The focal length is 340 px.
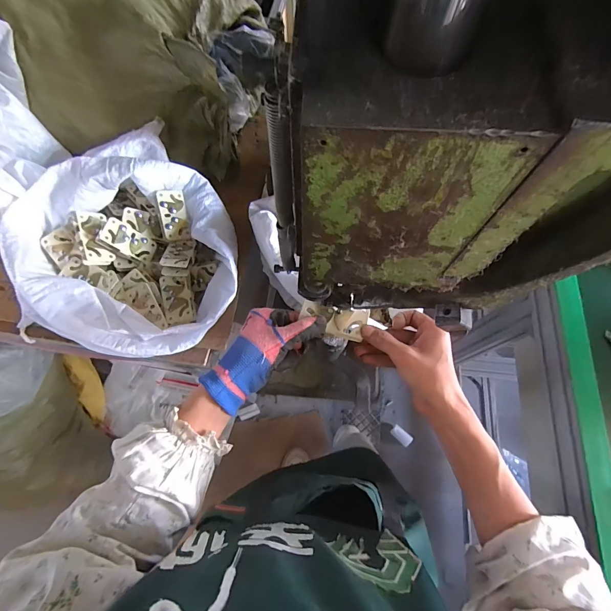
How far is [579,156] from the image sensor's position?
0.112 meters

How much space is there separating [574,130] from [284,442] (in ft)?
4.446

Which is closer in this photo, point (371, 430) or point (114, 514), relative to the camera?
point (114, 514)

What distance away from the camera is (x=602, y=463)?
533 mm

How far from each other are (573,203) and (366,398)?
1.133 m

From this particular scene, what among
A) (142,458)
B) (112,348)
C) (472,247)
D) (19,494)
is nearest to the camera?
(472,247)

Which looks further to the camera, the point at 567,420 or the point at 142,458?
the point at 567,420

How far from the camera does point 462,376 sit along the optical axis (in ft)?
4.263

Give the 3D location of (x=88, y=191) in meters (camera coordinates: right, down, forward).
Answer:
(-0.321, -0.169, 0.509)

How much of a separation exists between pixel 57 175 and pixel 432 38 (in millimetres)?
574

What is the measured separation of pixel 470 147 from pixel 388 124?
2.9cm

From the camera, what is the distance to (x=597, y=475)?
528mm

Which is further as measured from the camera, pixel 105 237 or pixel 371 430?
pixel 371 430

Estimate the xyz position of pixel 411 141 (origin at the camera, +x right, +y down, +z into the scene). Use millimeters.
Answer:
(34, -53, 110)

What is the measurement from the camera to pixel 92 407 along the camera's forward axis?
1240 millimetres

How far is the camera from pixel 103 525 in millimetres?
305

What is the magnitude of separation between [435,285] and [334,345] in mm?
273

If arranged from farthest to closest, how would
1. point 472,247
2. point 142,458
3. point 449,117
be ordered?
point 142,458
point 472,247
point 449,117

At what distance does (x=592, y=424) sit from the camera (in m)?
0.558

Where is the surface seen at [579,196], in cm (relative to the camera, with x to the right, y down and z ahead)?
(14.1, -5.6, 17.7)

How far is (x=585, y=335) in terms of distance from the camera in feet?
2.025

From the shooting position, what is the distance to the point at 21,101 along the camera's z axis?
1.816 ft
